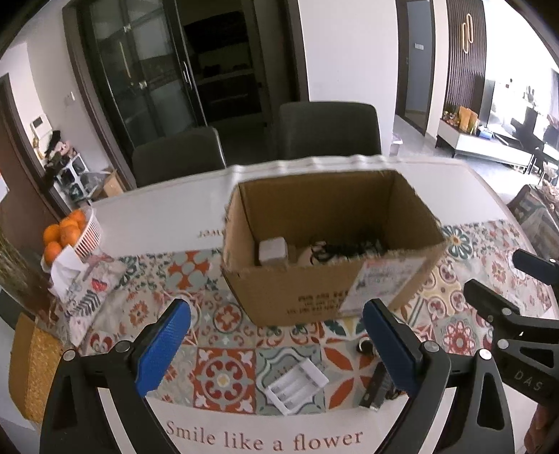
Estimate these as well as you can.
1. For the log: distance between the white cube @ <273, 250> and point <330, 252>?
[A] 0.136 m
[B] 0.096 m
[B]
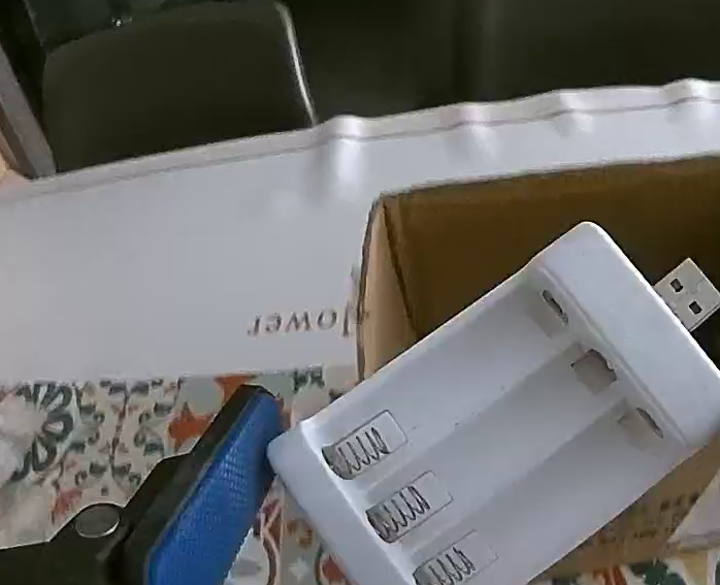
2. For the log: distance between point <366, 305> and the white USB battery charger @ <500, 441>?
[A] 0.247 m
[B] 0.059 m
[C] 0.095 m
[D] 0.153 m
[D]
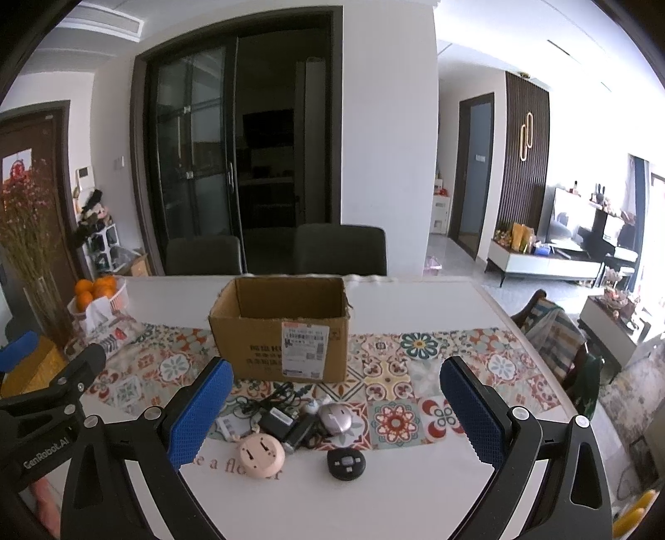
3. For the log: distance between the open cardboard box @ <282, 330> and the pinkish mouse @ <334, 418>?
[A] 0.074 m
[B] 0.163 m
[B]
